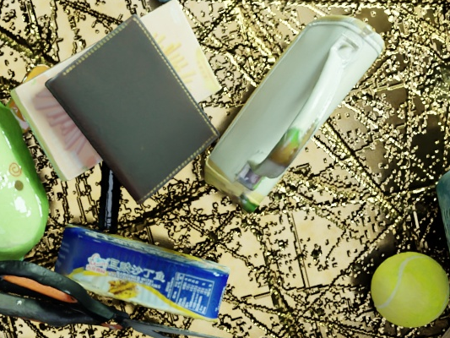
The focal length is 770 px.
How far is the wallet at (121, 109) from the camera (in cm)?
62.1
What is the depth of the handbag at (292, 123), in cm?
59.3
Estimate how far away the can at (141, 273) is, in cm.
66.2
